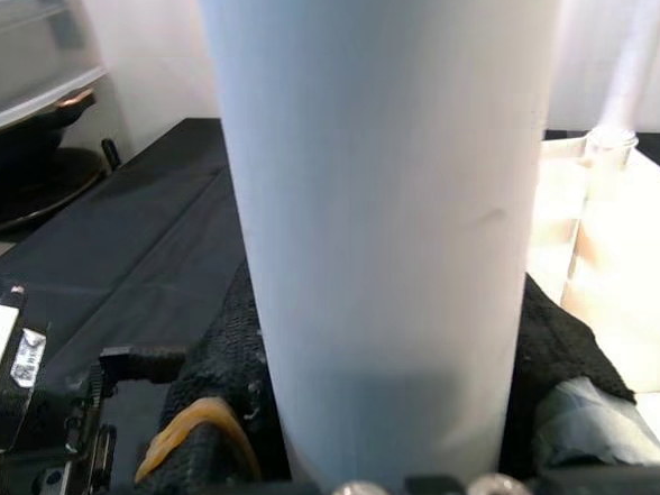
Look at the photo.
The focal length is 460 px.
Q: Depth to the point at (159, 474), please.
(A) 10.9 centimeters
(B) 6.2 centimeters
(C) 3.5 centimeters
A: (B) 6.2 centimeters
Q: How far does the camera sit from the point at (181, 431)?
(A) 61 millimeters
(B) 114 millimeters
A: (A) 61 millimeters
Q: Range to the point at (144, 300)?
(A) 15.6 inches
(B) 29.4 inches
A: (A) 15.6 inches
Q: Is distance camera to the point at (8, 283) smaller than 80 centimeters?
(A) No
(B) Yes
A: (B) Yes
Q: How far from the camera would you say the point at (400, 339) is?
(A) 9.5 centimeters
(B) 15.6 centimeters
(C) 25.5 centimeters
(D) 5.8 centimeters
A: (D) 5.8 centimeters
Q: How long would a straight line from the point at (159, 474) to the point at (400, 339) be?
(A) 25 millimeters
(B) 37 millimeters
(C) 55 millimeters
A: (B) 37 millimeters
